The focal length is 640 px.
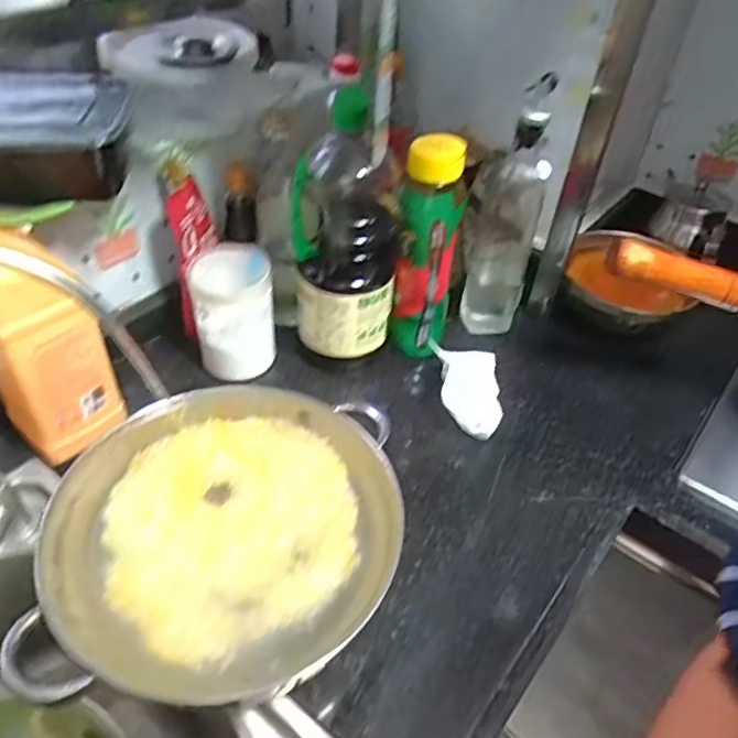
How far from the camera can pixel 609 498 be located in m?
0.618

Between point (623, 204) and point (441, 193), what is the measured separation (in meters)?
0.405

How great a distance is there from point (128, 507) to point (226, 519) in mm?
83

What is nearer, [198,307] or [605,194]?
[198,307]

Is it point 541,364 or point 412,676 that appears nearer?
point 412,676

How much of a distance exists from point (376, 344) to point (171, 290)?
246 mm

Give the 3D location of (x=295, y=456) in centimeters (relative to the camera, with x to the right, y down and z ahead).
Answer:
(-6.7, 8.0, 58.2)

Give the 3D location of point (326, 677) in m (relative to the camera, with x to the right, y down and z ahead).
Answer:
(-0.032, 0.236, 0.485)

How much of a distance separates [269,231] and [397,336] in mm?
190

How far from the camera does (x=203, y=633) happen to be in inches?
18.79

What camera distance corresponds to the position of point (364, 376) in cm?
73.8

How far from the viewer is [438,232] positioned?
0.628 metres

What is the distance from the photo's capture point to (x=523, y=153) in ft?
2.124

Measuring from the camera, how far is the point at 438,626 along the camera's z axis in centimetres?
52.0

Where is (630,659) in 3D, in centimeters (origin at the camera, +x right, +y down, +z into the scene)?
(28.7, 31.8, 69.8)

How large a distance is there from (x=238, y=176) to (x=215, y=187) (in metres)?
0.066

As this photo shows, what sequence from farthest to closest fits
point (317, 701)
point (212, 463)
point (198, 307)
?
point (198, 307), point (212, 463), point (317, 701)

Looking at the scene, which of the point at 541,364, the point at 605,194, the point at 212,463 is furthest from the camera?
the point at 605,194

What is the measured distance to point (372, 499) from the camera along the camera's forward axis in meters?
0.541

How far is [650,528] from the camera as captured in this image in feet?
1.995

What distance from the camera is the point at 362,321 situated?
67.9 centimetres

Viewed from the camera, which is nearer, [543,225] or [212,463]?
[212,463]

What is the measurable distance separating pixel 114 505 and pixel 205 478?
78 millimetres
